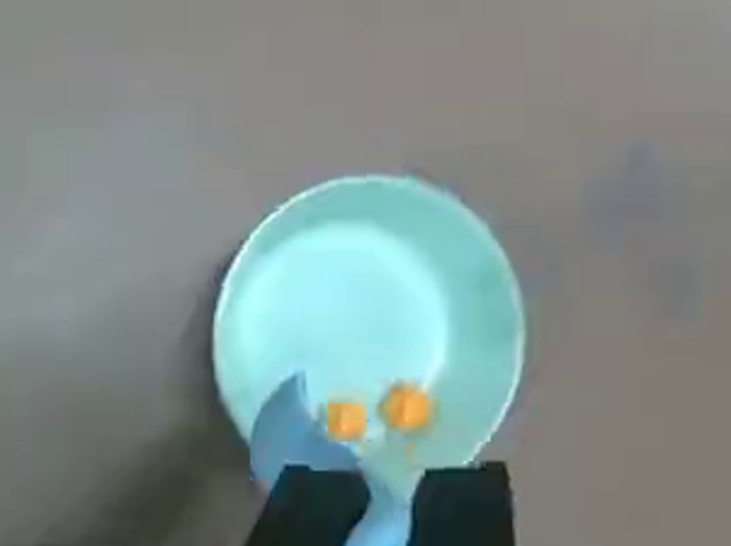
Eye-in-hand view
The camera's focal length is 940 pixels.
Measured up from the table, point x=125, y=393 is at 0.0 inches.
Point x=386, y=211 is 0.9 inches above the table.
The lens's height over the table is 14.9 inches.
